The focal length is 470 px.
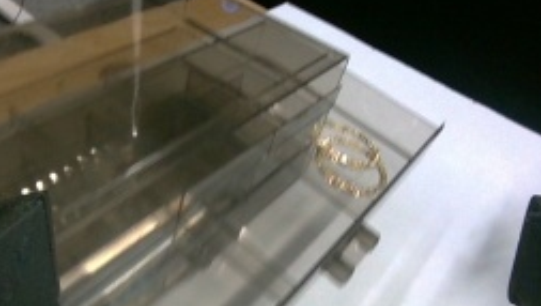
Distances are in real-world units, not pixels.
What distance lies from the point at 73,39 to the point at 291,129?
14.0 centimetres

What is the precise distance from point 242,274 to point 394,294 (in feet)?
0.330

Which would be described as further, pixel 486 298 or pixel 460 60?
pixel 460 60

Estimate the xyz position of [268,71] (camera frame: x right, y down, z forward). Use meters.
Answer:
(-0.002, -0.055, 0.324)

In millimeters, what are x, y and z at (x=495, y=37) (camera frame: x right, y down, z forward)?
(421, -215, 923)

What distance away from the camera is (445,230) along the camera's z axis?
358 mm

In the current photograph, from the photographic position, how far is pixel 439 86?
1.707 ft

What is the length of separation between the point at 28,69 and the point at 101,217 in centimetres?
13.2

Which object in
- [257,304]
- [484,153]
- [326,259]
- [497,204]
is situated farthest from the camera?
[484,153]

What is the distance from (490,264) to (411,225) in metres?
0.062

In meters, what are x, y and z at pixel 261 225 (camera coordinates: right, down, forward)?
(-0.006, 0.050, 0.317)

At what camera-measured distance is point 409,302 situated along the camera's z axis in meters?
0.298

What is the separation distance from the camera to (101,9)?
0.929 ft

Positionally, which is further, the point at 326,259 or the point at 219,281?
the point at 219,281

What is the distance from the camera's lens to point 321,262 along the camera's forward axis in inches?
7.08

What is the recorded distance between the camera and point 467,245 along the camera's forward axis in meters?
0.350

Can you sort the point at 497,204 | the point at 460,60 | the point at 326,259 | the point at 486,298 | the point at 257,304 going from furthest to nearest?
the point at 460,60 > the point at 497,204 > the point at 486,298 > the point at 257,304 > the point at 326,259

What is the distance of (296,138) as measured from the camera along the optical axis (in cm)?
29.0

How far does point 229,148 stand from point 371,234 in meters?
0.078

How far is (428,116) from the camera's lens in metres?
0.472

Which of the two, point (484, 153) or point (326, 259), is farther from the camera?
point (484, 153)

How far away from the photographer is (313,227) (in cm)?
32.7

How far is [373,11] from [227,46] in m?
0.843
